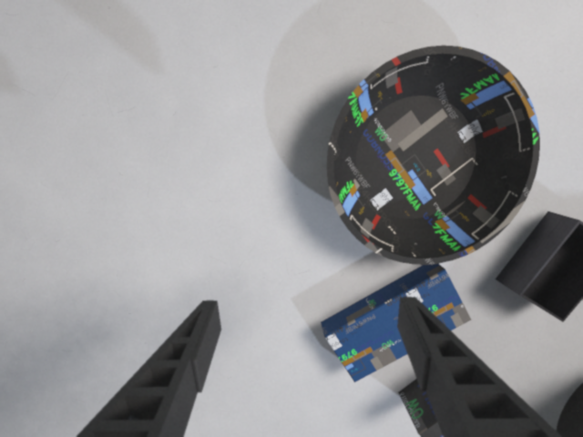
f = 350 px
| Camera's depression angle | 76 degrees |
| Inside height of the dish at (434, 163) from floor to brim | 3cm |
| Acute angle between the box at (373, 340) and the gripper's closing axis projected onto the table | 29 degrees |
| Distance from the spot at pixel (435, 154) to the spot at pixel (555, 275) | 14cm |
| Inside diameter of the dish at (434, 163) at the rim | 13cm |
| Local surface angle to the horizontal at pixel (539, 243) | 90 degrees |
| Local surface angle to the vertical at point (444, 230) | 40 degrees |
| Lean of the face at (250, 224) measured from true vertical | 90 degrees |
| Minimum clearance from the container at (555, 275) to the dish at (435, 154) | 4cm |
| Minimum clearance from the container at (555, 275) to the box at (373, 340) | 4cm |
